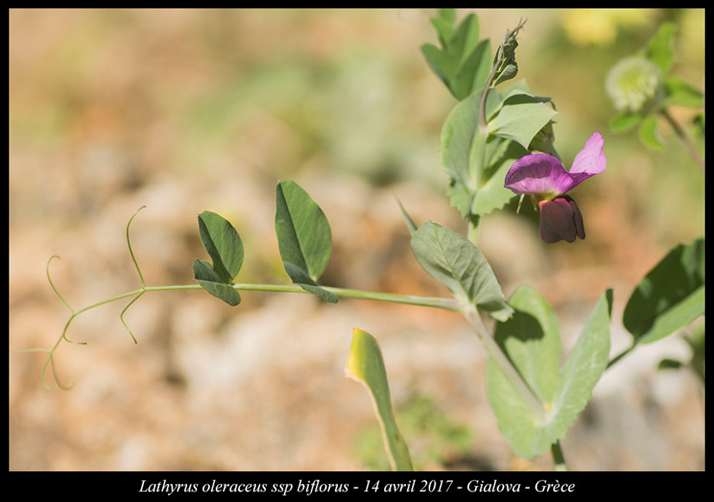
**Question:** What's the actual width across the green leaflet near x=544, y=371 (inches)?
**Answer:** 1.0 inches

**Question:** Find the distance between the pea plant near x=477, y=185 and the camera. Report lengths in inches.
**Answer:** 7.5 inches

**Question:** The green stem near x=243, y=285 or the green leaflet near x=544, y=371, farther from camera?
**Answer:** The green leaflet

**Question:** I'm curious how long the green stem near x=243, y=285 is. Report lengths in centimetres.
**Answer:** 9.1 centimetres

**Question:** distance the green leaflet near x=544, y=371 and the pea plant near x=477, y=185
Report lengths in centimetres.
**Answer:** 5.1 centimetres

